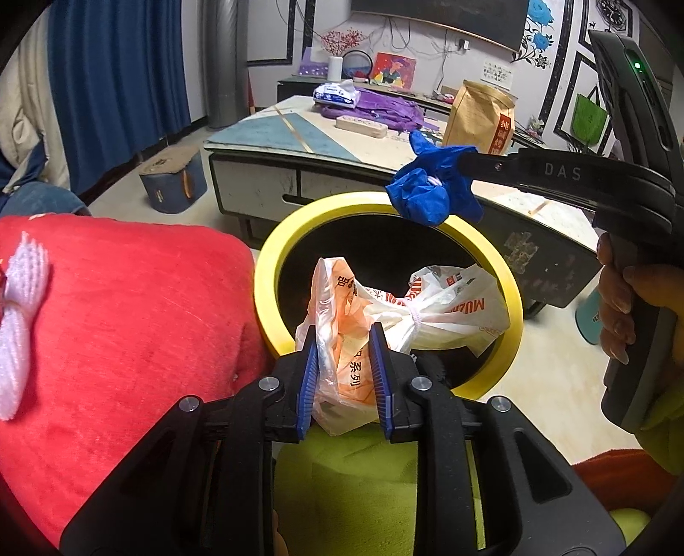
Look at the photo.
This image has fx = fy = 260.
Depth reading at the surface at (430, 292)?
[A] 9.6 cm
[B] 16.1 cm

[B] 16.1 cm

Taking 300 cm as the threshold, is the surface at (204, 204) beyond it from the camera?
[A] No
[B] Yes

[A] No

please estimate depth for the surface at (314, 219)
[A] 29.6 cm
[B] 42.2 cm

[A] 29.6 cm

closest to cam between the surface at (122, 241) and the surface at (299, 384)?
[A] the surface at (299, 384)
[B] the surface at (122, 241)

[A] the surface at (299, 384)

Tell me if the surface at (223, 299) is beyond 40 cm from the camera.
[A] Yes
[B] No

[B] No

